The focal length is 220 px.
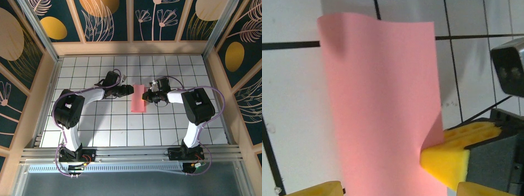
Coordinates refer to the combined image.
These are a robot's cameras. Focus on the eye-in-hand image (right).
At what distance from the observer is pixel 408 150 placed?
16.5 centimetres

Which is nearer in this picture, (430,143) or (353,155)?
(353,155)

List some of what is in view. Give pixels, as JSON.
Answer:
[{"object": "paper", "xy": [386, 106]}]

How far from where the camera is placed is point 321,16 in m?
0.14

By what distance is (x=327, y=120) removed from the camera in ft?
0.47

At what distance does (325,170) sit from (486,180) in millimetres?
110

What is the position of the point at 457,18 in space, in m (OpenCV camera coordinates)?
(0.074, -0.093, 0.259)

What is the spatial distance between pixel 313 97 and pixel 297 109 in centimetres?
1.3

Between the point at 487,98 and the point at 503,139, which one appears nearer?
the point at 503,139

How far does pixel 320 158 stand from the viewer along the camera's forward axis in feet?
0.45

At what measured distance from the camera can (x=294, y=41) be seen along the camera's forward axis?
133 mm

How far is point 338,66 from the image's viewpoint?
0.467 ft

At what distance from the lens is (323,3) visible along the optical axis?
0.15 m

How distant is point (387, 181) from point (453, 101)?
0.416ft

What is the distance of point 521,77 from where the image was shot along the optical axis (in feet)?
0.52

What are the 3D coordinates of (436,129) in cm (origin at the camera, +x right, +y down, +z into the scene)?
(3.4, 2.5, 17.2)

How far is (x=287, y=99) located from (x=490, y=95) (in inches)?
10.74

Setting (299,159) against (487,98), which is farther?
(487,98)
